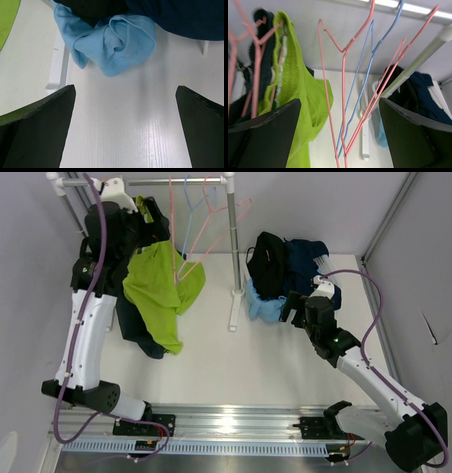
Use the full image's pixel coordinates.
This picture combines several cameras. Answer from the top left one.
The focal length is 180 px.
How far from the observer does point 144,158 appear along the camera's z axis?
31.8 cm

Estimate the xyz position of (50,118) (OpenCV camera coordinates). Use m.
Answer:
(-0.036, 0.020, 0.107)

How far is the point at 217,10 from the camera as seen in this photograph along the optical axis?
201 millimetres

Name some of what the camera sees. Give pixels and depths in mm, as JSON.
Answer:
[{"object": "crumpled light blue shorts", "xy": [114, 42], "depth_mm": 240}]

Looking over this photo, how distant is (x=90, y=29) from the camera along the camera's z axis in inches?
11.55

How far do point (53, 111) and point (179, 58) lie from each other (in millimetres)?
272

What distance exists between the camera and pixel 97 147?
0.354 meters

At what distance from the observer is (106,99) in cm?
36.5

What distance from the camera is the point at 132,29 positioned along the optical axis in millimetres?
231

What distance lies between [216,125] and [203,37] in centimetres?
19.0

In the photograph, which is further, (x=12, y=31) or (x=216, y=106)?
(x=12, y=31)

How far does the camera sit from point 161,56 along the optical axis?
333 millimetres

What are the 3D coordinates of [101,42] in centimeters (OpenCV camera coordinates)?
(-1.4, -6.1, 25.1)

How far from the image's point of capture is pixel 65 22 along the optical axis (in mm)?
281

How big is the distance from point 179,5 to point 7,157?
217 mm

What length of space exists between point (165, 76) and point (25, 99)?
333 millimetres

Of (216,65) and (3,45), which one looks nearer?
(216,65)

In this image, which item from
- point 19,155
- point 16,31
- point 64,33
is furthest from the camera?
point 16,31
